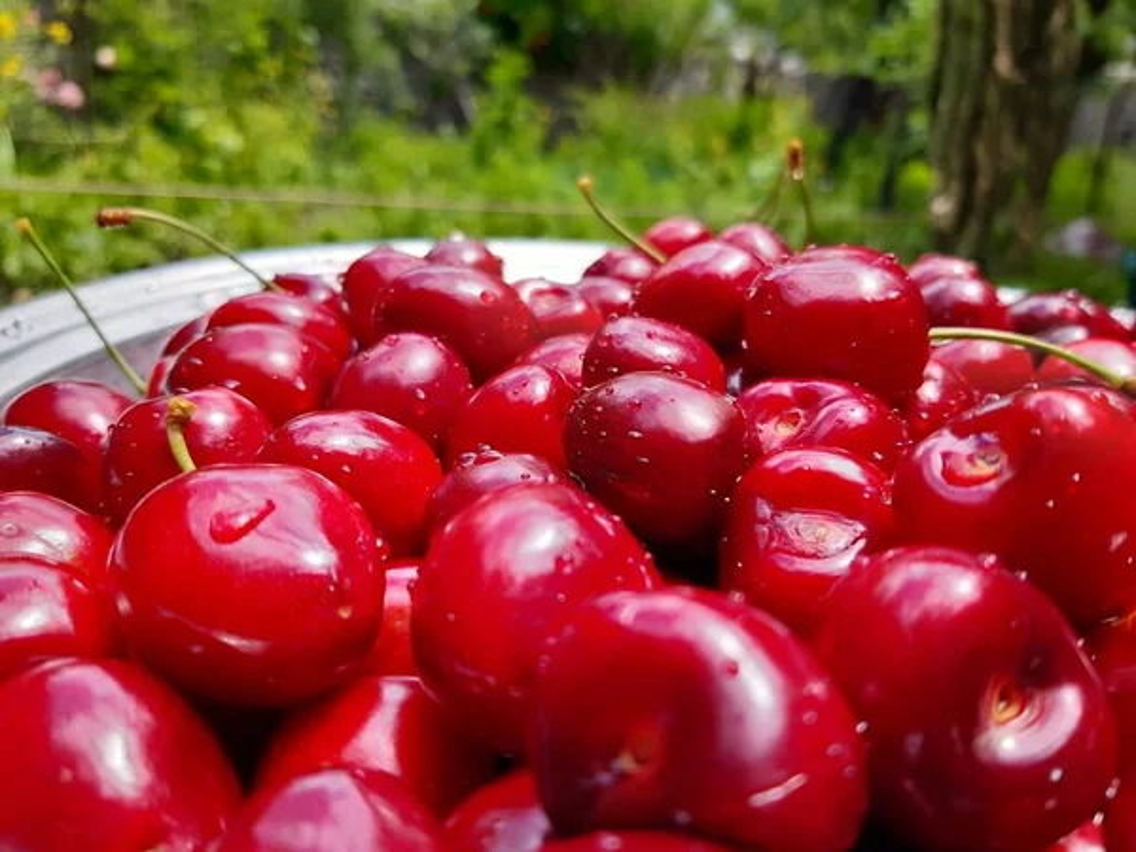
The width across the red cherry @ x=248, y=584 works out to two centimetres.
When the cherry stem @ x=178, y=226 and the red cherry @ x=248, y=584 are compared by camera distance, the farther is the cherry stem.
